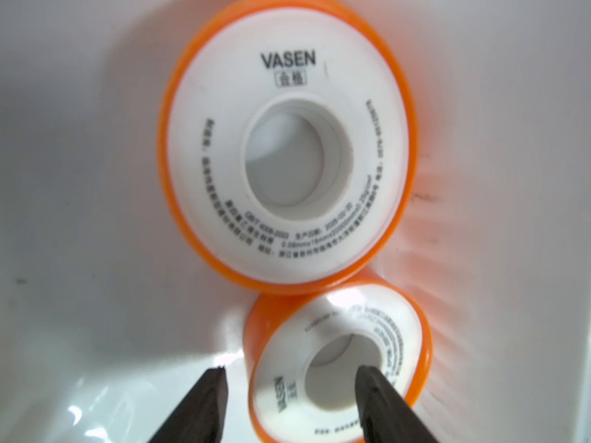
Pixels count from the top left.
Determine the left-right offset of the roll at (x=286, y=136) from the fingertips. No need to be exact.

Left by 4 mm

Identify whether the end effector should move up or down in the wrist image to point at the roll at (x=286, y=136).
(A) down
(B) up

B

Approach-axis distance from fingertips to the roll at (x=286, y=136), please.
(A) 25 mm
(B) 6 mm
(C) 12 mm
(D) 3 mm

A

